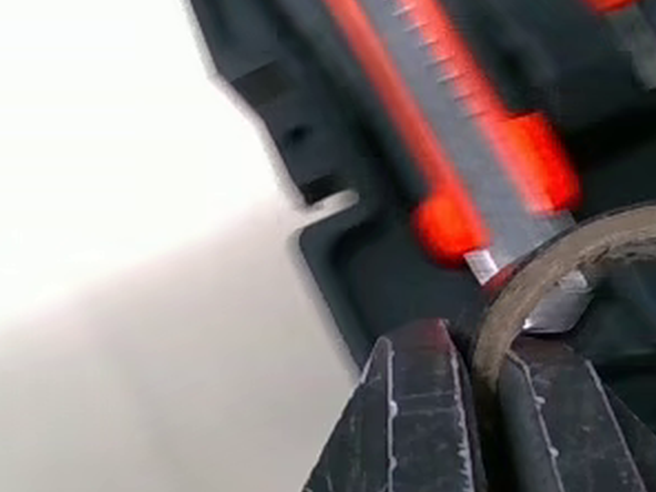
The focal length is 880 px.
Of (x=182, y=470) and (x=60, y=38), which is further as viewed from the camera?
(x=60, y=38)

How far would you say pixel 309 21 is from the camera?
0.621 ft

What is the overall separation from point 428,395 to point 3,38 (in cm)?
17.9

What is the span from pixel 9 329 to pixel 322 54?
0.088 m

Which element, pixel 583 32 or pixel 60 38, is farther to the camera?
pixel 60 38

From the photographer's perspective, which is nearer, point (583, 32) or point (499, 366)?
point (499, 366)

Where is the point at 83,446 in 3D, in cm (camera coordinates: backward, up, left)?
(-18.1, -4.0, 4.9)

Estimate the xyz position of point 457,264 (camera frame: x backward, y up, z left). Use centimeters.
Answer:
(-16.4, -0.3, -2.4)

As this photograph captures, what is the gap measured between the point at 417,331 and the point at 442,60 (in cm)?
9.5

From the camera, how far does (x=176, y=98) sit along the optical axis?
0.206 meters

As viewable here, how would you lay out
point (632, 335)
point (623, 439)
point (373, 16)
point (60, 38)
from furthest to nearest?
1. point (60, 38)
2. point (373, 16)
3. point (632, 335)
4. point (623, 439)

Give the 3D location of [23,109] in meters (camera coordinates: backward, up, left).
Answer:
(-0.213, 0.031, 0.069)

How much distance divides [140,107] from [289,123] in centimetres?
4.5

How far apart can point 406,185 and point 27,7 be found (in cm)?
11.0

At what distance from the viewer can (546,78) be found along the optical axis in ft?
0.569

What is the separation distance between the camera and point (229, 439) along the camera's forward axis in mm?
175

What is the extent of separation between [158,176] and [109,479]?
0.216 feet

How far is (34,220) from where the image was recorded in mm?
202

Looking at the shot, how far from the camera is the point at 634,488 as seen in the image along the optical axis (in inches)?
2.56

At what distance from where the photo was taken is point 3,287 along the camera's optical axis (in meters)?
0.198

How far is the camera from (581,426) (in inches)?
2.86

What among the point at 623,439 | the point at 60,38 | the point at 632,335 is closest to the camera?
the point at 623,439

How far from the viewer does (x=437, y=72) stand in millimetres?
177
